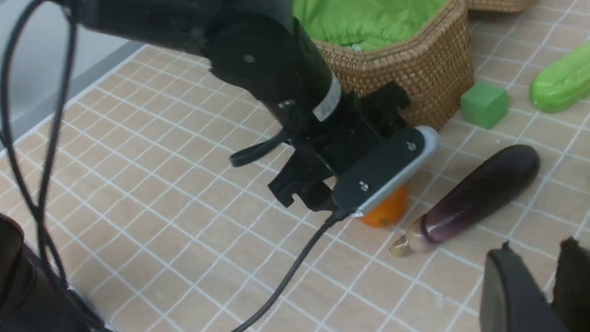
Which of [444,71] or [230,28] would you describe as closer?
[230,28]

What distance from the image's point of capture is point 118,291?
22.89 inches

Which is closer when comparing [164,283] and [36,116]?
[164,283]

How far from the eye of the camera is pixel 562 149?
0.515 meters

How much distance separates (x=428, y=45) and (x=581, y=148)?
18.4cm

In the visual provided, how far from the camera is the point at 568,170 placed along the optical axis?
0.495 m

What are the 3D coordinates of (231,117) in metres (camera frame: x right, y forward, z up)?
(-0.087, 0.737, 0.067)

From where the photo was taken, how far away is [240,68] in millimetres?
337

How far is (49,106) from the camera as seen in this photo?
96.8 centimetres

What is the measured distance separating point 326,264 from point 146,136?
0.380 m

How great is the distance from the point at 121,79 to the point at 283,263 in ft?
1.753

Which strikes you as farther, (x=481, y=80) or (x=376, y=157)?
(x=481, y=80)

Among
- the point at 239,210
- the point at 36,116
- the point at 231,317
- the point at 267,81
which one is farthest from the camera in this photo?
the point at 36,116

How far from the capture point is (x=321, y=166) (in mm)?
428

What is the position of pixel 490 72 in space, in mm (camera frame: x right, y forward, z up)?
(239, 629, 114)

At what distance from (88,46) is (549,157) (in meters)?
0.843

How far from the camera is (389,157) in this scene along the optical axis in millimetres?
380

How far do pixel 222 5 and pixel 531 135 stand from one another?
375 millimetres

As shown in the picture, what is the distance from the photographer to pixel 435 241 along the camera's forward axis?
47.4 cm

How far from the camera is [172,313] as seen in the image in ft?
1.763

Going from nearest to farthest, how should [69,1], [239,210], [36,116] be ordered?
[69,1] → [239,210] → [36,116]

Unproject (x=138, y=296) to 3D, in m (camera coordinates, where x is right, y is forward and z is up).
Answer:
(-0.164, 0.567, -0.137)

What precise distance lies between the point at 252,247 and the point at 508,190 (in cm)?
26.5
